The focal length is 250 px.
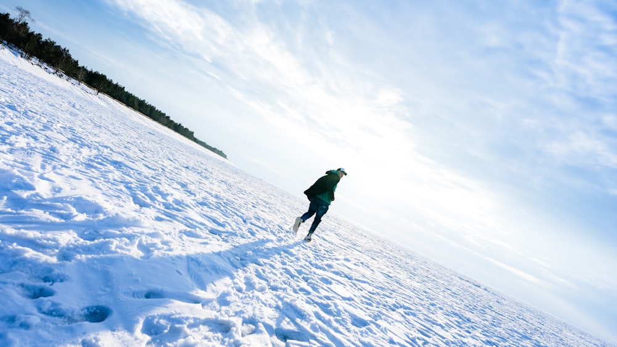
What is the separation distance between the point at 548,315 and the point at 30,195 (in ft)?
235

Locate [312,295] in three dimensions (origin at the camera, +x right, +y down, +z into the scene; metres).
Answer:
(0.08, 2.46, 5.10)

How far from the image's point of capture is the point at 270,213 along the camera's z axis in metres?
12.7

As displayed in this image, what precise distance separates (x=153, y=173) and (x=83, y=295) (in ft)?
25.4

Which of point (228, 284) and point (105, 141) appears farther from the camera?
point (105, 141)

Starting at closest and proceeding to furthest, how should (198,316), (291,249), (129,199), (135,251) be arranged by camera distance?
(198,316) < (135,251) < (129,199) < (291,249)

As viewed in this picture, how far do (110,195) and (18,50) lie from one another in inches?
2358

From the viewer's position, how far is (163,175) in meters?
9.90

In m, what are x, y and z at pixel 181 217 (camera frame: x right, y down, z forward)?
(-3.12, 1.08, 6.21)

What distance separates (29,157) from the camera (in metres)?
5.61

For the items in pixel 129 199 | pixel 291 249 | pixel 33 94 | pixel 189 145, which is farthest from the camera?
pixel 189 145

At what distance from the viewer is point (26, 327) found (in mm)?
2059

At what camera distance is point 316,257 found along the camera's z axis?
27.2 feet

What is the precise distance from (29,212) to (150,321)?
2.78 meters

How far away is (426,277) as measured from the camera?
16.5 metres

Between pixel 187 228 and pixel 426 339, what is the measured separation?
5.95 metres

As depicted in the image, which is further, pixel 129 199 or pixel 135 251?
pixel 129 199

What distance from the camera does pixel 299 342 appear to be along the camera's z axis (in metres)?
3.37

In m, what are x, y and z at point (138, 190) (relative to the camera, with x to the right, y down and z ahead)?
(-4.47, 0.45, 6.65)

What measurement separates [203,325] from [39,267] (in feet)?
6.13

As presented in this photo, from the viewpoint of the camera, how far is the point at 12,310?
2.15m

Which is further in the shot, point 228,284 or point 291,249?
point 291,249

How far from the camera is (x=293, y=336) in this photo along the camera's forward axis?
349 cm
